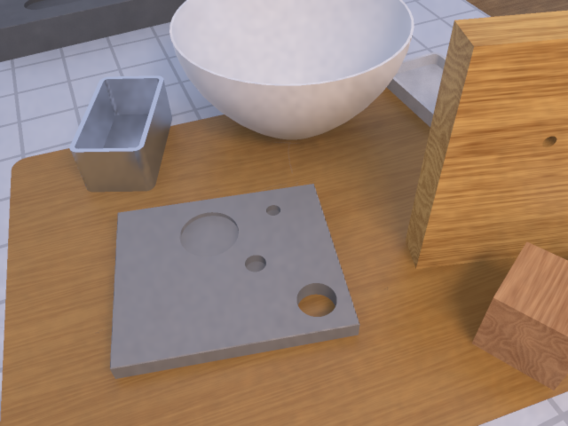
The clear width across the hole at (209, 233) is 35 millimetres.
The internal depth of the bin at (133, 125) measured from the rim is 32 millimetres.
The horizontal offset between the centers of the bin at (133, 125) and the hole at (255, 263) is 148 millimetres.
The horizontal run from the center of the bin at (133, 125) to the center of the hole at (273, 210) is 127 millimetres.
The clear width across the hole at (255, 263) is 12 millimetres.
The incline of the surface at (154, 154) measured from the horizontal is 90°.
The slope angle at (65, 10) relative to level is 1°.
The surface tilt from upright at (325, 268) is 90°.
